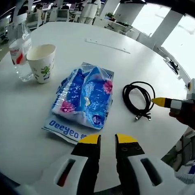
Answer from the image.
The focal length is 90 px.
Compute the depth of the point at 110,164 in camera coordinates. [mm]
About 137 millimeters
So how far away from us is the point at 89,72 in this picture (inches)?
About 8 inches
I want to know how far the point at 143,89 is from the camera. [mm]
About 270 millimeters
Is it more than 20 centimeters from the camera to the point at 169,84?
Yes
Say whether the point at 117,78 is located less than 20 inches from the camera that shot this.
Yes
